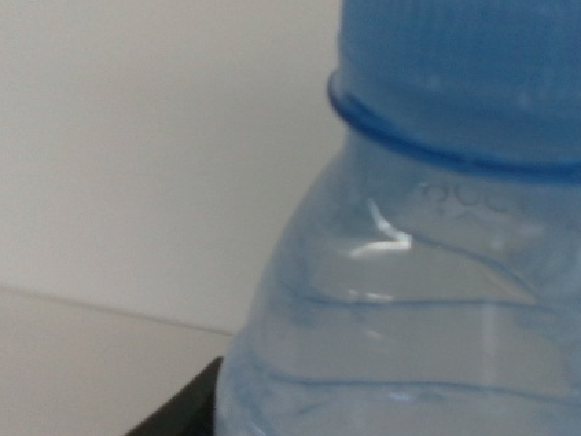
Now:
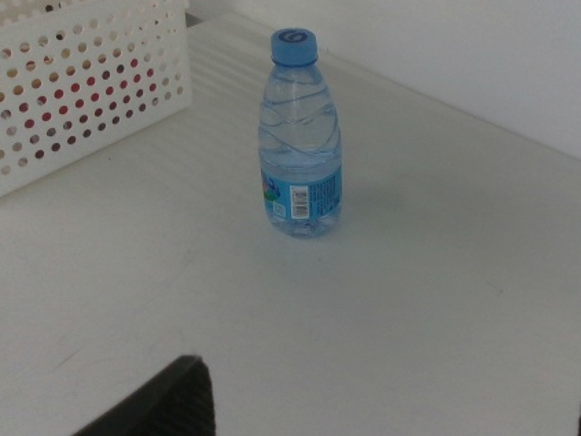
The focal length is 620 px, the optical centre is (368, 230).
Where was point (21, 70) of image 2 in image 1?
out of view
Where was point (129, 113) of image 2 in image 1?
out of view
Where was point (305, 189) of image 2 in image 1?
out of view
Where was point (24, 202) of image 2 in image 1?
out of view
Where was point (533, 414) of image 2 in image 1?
out of view
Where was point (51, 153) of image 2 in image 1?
out of view
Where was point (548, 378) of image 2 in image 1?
out of view
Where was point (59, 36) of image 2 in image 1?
out of view
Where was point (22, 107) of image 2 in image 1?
out of view
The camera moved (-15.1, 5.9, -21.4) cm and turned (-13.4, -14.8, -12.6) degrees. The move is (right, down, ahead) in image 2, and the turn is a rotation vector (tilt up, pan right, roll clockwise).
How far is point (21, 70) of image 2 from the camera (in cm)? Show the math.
In image 1: out of view, so can't triangulate
Estimated depth ≈ 48.9 cm
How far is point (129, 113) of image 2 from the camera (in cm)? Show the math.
In image 1: out of view, so can't triangulate
Estimated depth ≈ 60.2 cm
